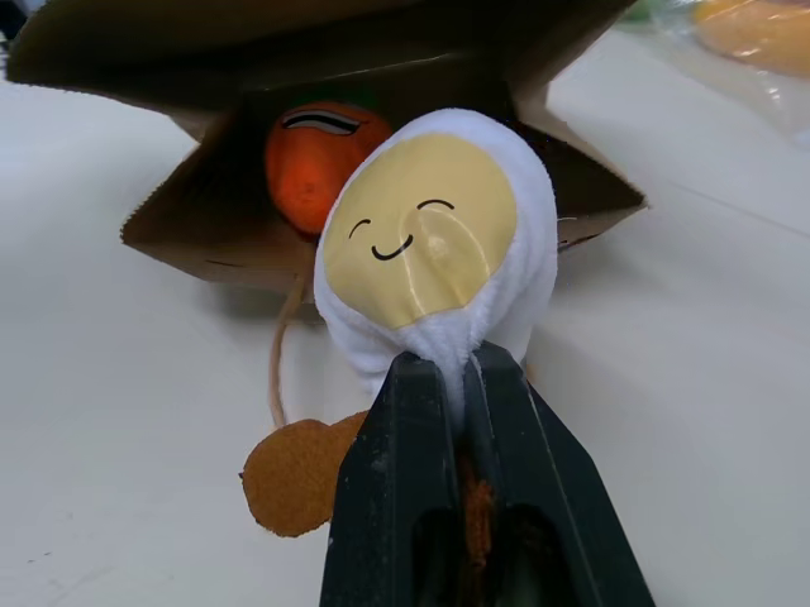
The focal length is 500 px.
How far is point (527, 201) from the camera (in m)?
0.106
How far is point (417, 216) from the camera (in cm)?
10.1
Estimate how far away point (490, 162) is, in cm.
10.8
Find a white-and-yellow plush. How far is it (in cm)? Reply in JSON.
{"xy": [437, 247], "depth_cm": 9.5}
